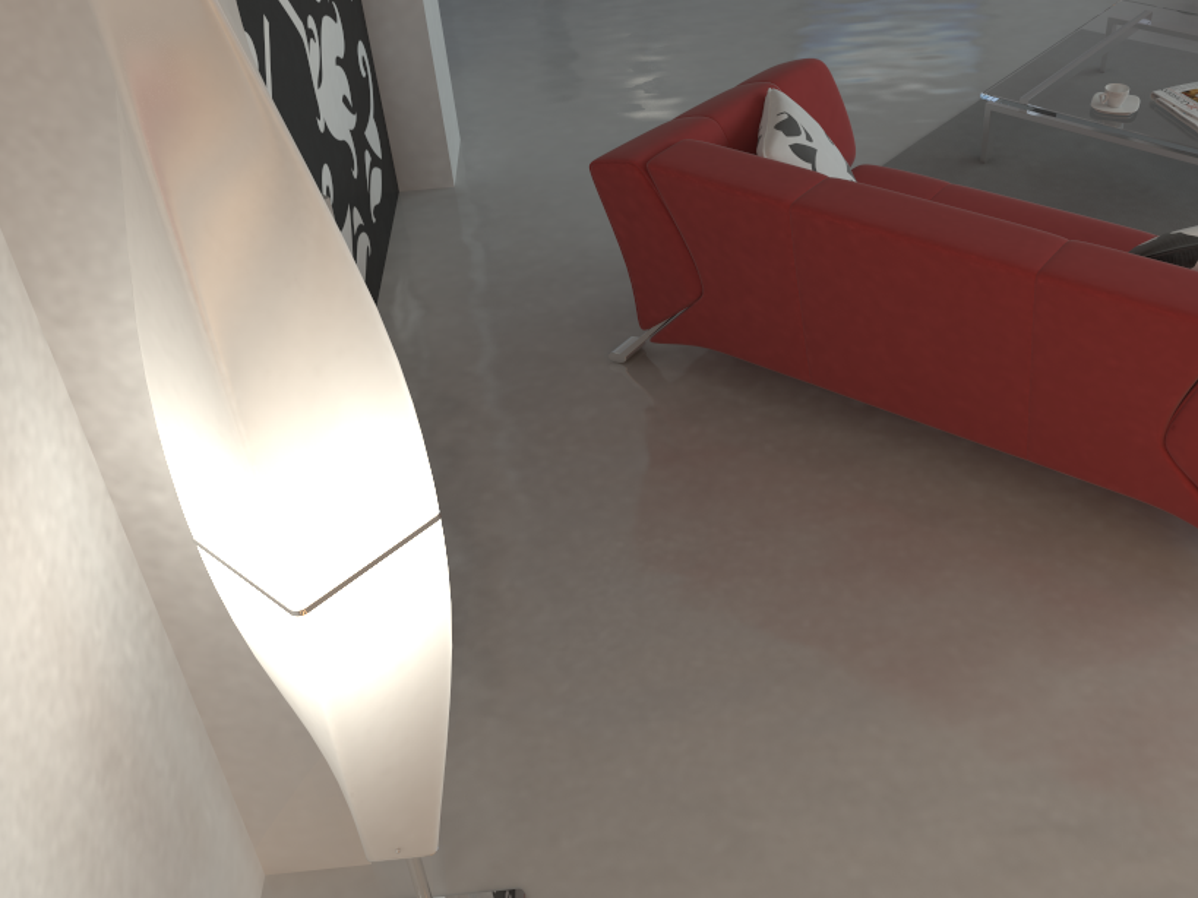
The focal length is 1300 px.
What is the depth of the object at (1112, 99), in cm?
429.5
